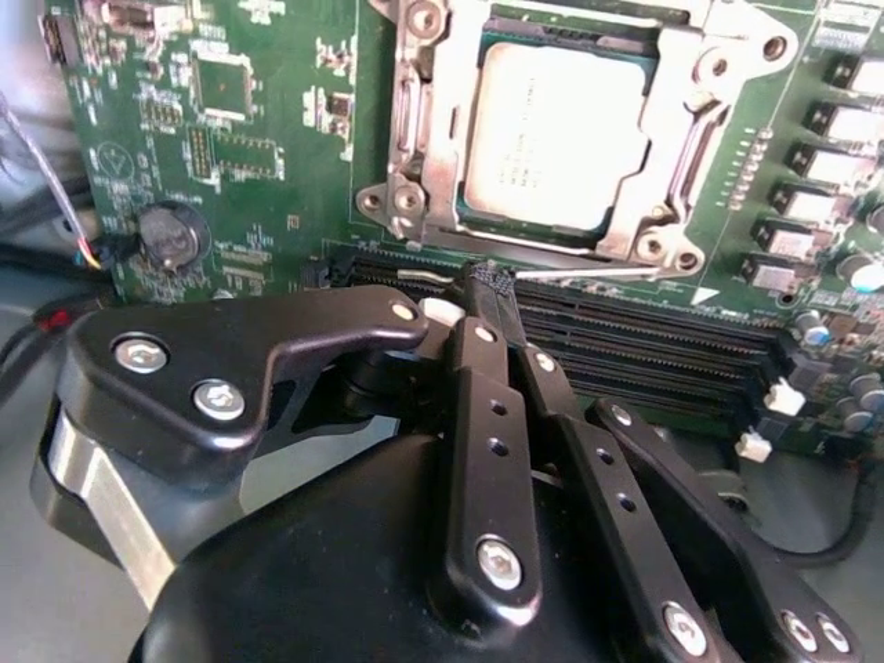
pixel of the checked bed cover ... Not in the image
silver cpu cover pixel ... (x=417, y=138)
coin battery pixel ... (x=173, y=239)
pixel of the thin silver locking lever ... (x=608, y=271)
